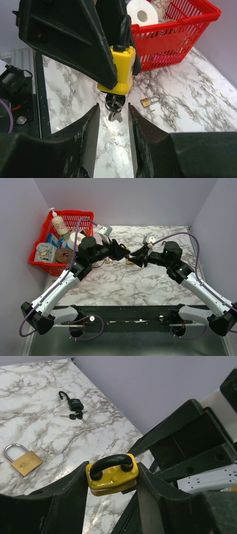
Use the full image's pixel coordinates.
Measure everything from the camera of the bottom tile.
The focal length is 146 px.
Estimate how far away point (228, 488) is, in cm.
45.0
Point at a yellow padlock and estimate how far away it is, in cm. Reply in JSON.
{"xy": [112, 475], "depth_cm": 11.7}
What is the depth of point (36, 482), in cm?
42.0
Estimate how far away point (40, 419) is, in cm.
52.1
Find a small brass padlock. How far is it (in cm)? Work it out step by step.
Location: (24, 462)
Edges: (7, 445), (34, 469)
Size in the image = sqrt((34 - 7)^2 + (469 - 445)^2) = 36 px
Physical size ≈ 10.6 cm
Depth = focal length * physical size / size in the image = 146 * 10.6 / 36 = 43.0 cm
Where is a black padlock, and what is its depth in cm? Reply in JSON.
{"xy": [74, 403], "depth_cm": 60.8}
